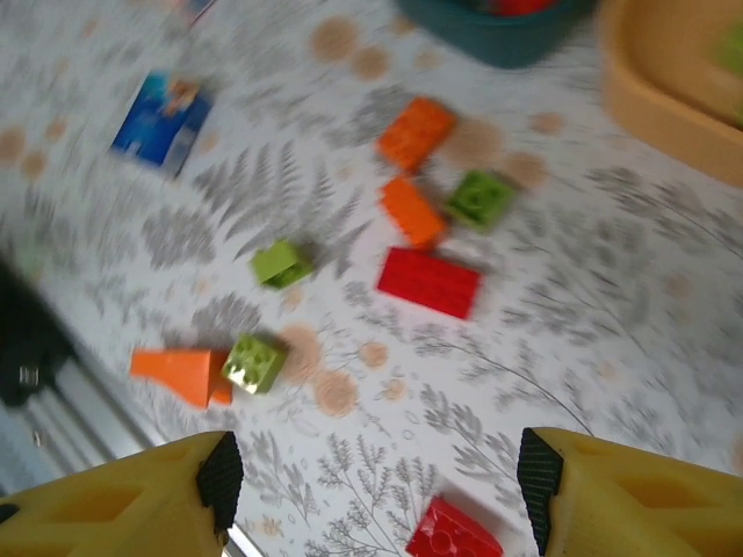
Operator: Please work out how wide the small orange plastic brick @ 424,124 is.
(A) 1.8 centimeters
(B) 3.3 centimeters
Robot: (B) 3.3 centimeters
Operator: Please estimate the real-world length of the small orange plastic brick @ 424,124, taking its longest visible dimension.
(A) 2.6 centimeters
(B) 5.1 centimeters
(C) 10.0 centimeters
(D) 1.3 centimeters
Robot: (B) 5.1 centimeters
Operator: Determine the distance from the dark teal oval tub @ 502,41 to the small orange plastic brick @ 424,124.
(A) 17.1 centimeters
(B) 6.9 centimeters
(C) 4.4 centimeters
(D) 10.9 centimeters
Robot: (B) 6.9 centimeters
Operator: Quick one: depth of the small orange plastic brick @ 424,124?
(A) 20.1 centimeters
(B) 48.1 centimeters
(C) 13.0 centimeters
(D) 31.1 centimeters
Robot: (D) 31.1 centimeters
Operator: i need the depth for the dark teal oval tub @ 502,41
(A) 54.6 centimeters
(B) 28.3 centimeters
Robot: (B) 28.3 centimeters
